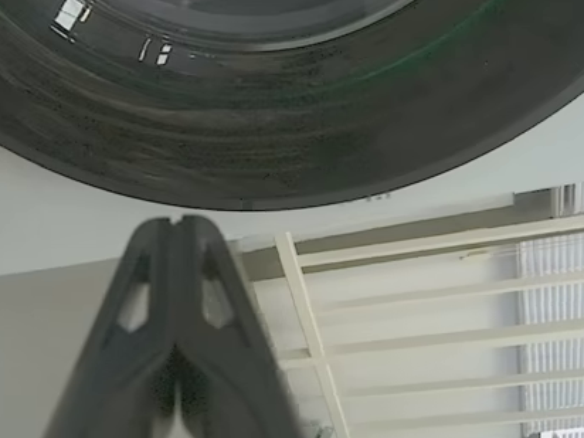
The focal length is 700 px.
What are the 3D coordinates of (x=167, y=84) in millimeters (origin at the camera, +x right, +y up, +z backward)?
(-76, 82, -410)

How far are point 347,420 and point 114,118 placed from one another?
180.1 centimetres

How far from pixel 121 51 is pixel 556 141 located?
0.858ft

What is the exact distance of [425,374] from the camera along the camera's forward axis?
1.958 meters

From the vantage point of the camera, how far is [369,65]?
1.319 ft

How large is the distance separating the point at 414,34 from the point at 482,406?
5.858 feet

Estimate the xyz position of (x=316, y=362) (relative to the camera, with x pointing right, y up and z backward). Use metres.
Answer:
(0.062, -0.387, -1.932)

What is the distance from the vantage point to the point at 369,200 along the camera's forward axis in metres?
0.452

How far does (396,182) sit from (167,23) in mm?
165

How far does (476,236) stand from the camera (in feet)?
5.595

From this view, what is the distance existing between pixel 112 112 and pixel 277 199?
0.111 metres

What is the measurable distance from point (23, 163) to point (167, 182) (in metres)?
0.109

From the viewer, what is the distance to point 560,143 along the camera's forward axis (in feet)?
1.385

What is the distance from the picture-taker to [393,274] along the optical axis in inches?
69.64

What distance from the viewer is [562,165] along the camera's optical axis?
0.429m

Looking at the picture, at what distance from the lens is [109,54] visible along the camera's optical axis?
39.7 centimetres

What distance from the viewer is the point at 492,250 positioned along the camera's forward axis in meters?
1.720

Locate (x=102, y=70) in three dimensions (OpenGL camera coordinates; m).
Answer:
(-0.113, 0.089, -0.396)
